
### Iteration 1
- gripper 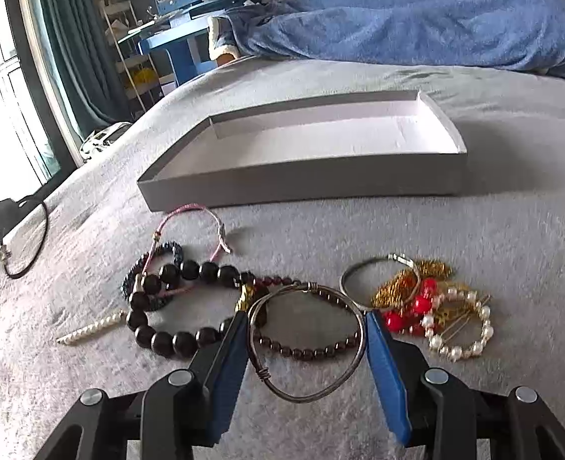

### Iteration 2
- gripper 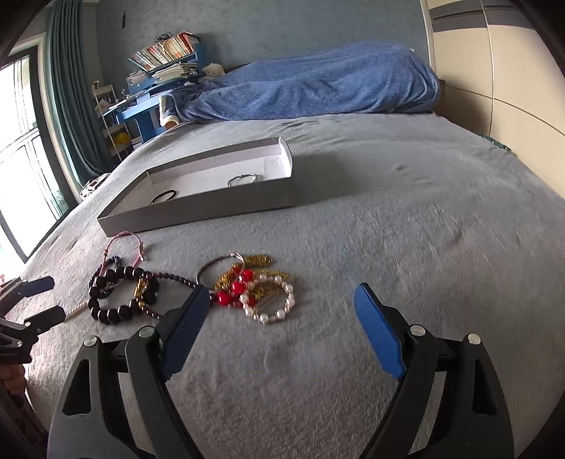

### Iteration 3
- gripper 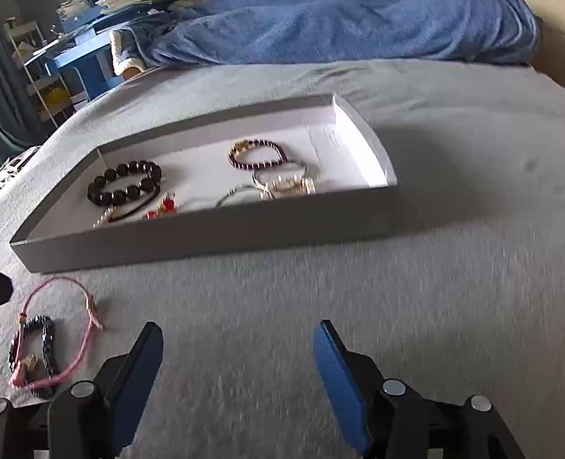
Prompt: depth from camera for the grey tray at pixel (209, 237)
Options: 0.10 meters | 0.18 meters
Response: 0.18 meters

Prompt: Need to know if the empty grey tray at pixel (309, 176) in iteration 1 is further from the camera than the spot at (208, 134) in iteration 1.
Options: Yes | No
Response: No

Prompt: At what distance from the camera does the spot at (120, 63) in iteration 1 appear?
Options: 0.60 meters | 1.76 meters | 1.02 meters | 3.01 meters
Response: 1.76 meters

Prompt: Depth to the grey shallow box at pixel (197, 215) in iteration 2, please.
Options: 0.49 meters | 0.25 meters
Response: 0.25 meters

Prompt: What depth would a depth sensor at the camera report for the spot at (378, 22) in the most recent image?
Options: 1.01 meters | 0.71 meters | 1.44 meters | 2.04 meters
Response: 0.71 meters

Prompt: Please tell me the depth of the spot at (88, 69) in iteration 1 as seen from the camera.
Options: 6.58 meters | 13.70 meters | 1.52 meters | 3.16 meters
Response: 1.52 meters

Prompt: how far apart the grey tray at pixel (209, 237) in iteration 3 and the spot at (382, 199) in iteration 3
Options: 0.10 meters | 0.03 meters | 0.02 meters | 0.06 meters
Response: 0.10 meters

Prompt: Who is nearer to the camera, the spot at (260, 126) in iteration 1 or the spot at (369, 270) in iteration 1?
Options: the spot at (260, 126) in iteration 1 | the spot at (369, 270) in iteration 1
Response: the spot at (369, 270) in iteration 1

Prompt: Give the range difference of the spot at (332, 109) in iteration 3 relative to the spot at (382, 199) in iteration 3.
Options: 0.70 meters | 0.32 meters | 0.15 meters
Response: 0.15 meters

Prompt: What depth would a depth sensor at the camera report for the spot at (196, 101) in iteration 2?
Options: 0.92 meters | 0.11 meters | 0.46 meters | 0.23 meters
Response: 0.92 meters

